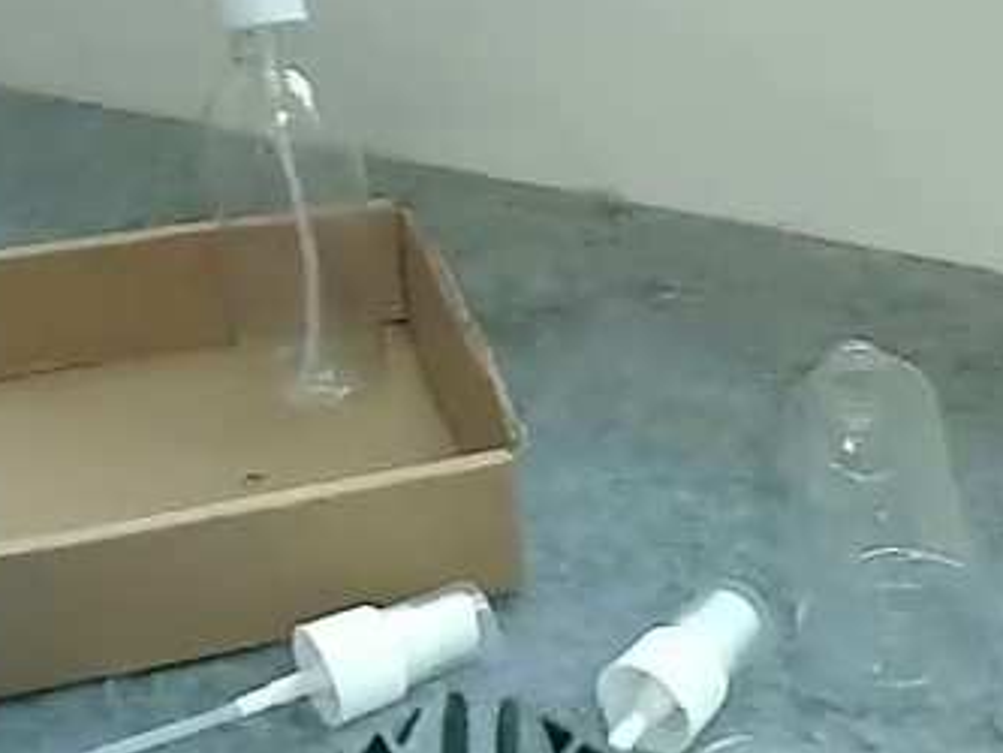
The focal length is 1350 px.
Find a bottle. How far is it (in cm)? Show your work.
Pixel: (278, 158)
Edges: (201, 144), (324, 115)
Apparent size = sqrt((324 - 201)**2 + (144 - 115)**2) = 126 px
Actual size ~ 3.4 cm
Distance = focal length * actual size / apparent size = 1350 * 3.4 / 126 = 36.4 cm
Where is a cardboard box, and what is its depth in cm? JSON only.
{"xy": [158, 435], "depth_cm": 38.6}
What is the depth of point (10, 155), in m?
0.56
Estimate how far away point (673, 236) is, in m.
0.49
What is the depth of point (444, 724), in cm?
12.7
